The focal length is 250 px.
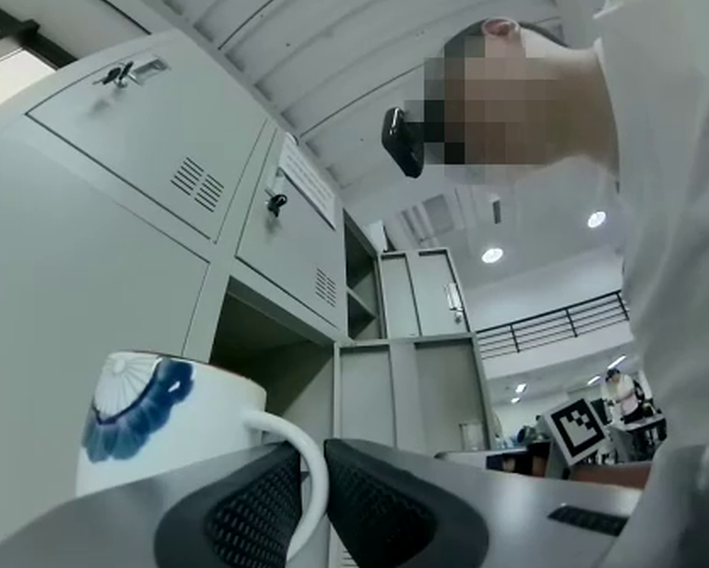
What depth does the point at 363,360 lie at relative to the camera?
45.2cm

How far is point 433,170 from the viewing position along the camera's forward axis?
5.250ft

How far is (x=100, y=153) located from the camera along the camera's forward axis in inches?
6.77

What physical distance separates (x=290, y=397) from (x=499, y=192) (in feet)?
17.34

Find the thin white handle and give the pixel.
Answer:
(309,482)

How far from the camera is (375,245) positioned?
931 millimetres

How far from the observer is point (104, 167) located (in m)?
0.17

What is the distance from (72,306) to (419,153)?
0.46 meters

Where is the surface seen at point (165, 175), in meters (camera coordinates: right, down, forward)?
(-0.213, -0.135, 0.242)

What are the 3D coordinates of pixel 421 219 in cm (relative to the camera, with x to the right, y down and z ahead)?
(131.8, -126.6, 505.6)

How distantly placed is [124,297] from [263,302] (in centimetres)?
18.7

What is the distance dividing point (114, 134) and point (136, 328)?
221mm

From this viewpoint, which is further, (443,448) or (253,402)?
(443,448)

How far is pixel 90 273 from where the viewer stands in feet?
0.47

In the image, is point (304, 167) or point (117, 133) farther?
point (304, 167)

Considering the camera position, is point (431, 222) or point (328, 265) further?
point (431, 222)

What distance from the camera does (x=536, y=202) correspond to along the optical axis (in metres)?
4.57

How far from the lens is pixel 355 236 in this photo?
848mm
